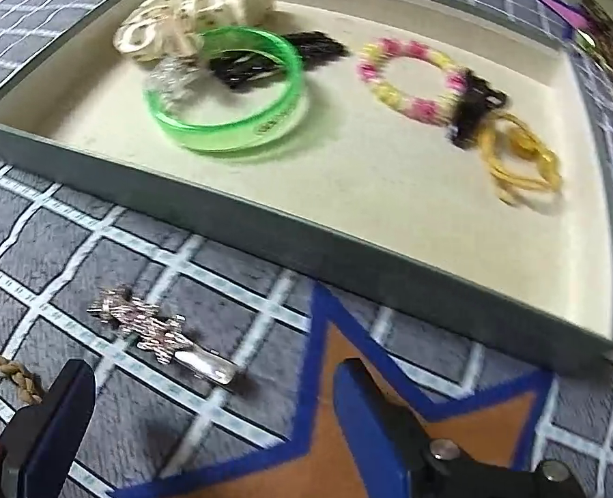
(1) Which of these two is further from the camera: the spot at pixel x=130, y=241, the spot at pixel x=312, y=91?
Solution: The farther one is the spot at pixel x=312, y=91.
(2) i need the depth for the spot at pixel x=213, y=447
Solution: The depth is 122 millimetres.
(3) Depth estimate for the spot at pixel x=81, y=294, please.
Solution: Roughly 144 millimetres.
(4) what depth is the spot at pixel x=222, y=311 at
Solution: The camera is 147 millimetres from the spot at pixel x=222, y=311.
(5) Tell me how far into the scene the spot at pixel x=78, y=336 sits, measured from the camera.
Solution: I'd say 134 millimetres.
